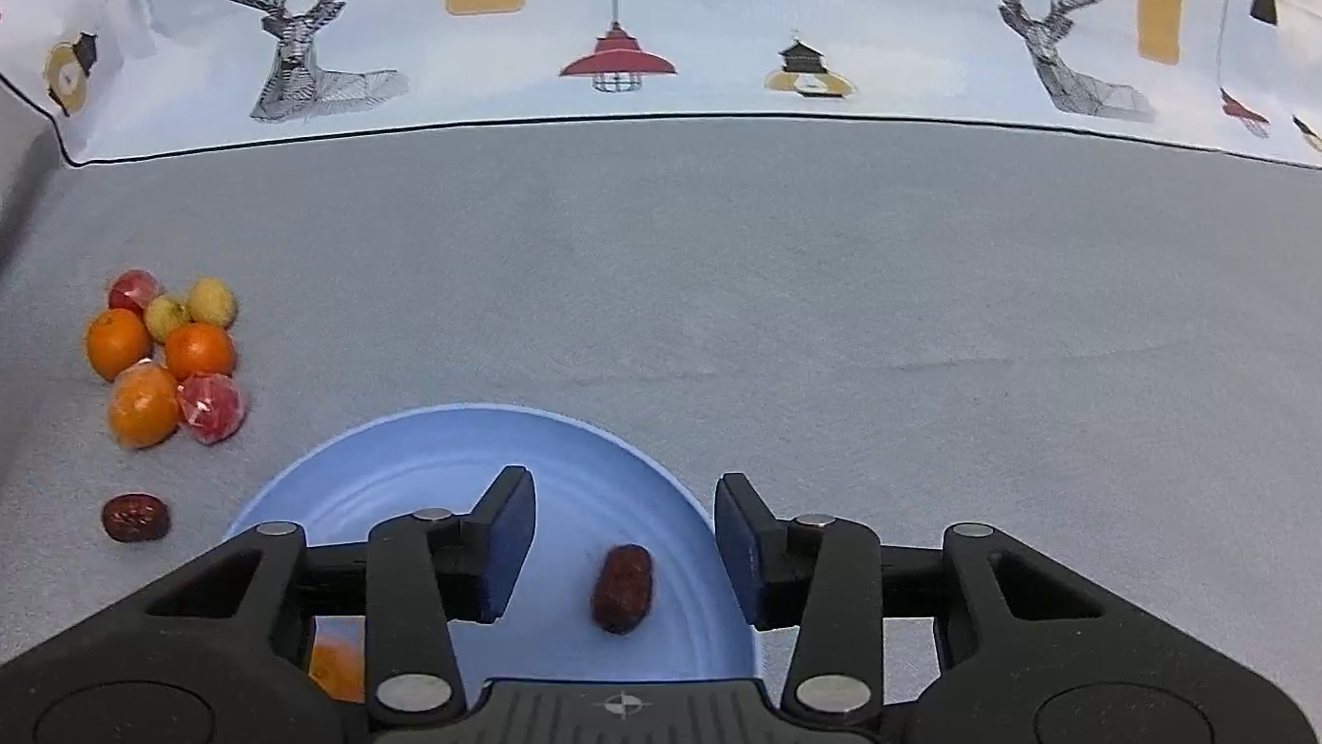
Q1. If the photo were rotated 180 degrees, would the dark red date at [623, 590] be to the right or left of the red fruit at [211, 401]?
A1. left

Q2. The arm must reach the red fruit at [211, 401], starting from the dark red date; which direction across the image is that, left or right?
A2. left

